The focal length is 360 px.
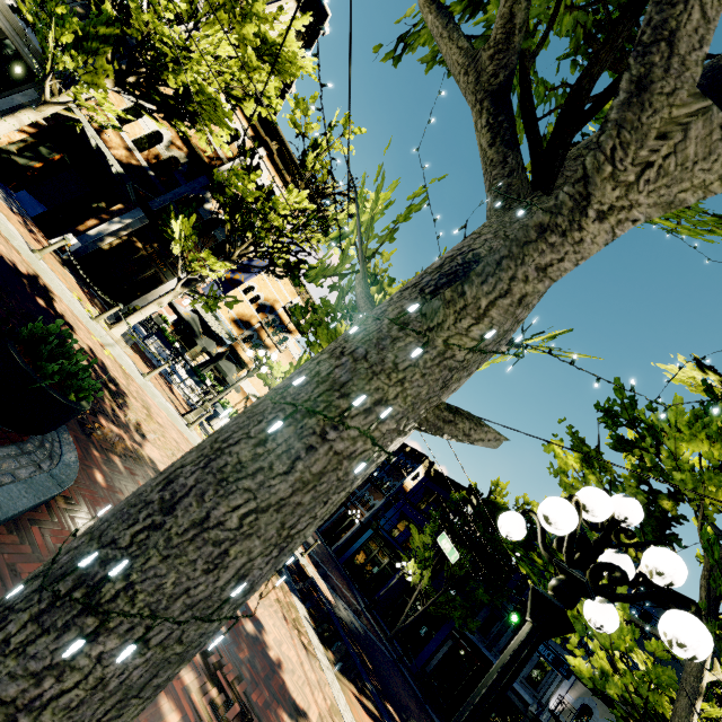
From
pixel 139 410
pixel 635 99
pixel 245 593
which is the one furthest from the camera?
pixel 139 410

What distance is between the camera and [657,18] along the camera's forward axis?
0.54 meters

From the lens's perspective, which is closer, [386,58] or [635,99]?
[635,99]

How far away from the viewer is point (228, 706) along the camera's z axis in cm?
368

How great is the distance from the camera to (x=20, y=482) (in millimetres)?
3012

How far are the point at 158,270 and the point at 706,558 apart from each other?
1699 cm

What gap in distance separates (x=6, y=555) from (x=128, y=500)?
3085 millimetres

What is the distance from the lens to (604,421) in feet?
23.1

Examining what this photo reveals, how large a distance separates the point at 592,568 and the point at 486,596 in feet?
64.8

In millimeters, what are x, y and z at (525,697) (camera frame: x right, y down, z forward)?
(7815, 16033, 17188)

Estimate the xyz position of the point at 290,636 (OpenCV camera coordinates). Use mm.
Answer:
(-1328, 5196, 6801)

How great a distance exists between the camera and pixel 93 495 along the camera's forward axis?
417cm

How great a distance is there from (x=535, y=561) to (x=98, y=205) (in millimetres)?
17271

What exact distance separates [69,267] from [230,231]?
5.69 meters

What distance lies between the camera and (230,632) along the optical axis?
4.83 meters

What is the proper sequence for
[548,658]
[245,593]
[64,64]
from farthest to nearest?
[548,658], [64,64], [245,593]

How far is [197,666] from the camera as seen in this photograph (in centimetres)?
370

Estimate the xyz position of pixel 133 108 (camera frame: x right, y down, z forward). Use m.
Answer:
(-8.51, -9.44, 13.52)

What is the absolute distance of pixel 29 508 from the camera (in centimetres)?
298

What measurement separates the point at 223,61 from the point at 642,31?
13.6m

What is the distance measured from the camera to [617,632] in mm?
4227

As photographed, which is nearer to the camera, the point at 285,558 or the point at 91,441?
the point at 285,558

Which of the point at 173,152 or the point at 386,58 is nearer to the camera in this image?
the point at 386,58
